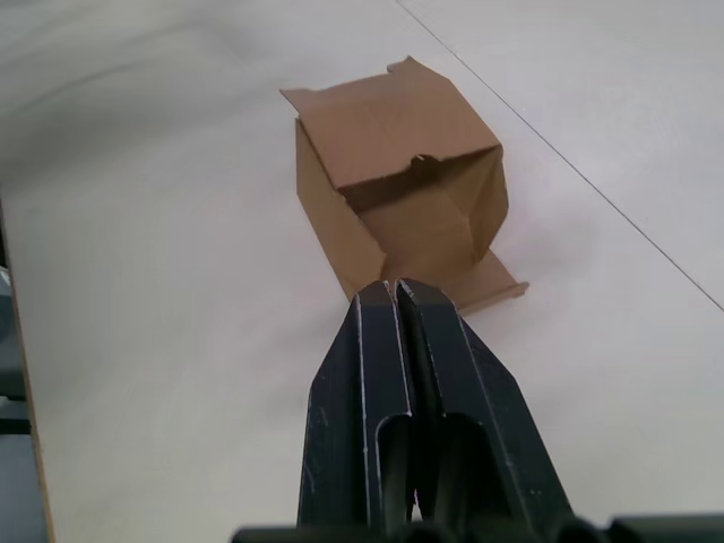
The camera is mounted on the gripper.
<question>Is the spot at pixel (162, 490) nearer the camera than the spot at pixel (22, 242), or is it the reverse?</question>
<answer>the spot at pixel (162, 490)</answer>
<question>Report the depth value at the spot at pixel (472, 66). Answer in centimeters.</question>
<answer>around 42.3 centimeters</answer>
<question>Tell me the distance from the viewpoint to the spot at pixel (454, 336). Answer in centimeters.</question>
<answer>around 7.1 centimeters</answer>
